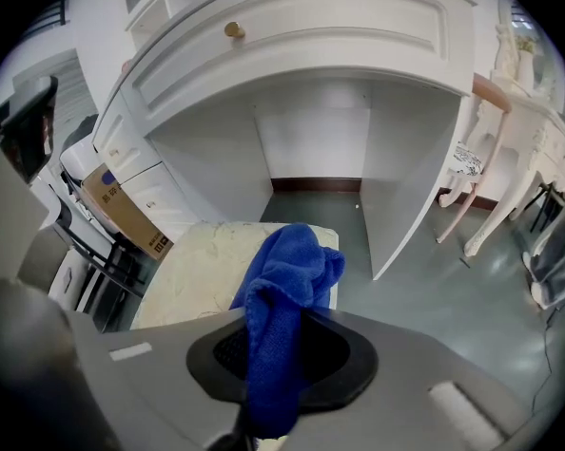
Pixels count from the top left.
Pick the farther one: point (x=162, y=184) or the seat at (x=195, y=270).
Answer:
point (x=162, y=184)
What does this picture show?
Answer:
It shows a wide-angle view of a gripper holding a blue cloth in a room with white furniture.
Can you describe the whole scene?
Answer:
A gripper holds a blue cloth above a pale, cream-coloured surface in front of a white desk with drawers. A cardboard box and some dark-framed furniture are on the left, and a chair and an ornate white table with curved legs are on the right. The floor is a smooth grey-green.
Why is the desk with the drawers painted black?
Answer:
The desk with the drawers is white, not black.
Please determine how far apart the cloth at (x=291, y=270) and the seat at (x=195, y=270) are.
Answer:
about 130 mm
Is point (x=299, y=143) or point (x=190, y=147) the nearer one?
Answer:
point (x=190, y=147)
distance from camera to the cloth at (x=291, y=270)?
Answer:
about 95 mm
